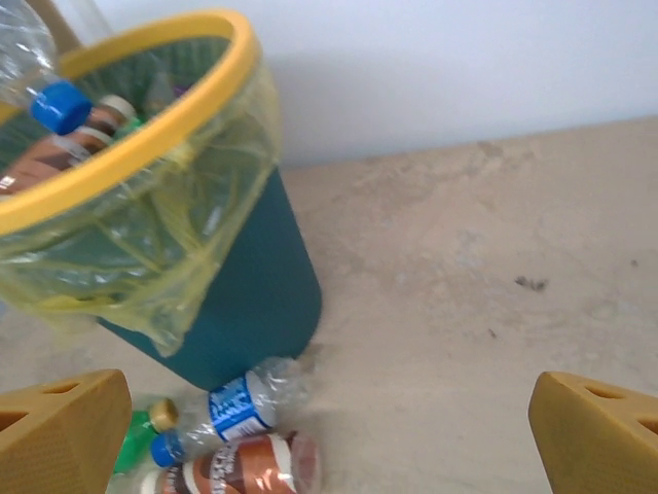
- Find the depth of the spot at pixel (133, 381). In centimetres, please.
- about 48.7 cm
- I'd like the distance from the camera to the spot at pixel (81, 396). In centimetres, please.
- about 7.8 cm
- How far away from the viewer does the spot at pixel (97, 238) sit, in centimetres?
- about 22.9 cm
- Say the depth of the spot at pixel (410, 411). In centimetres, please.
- about 37.4 cm
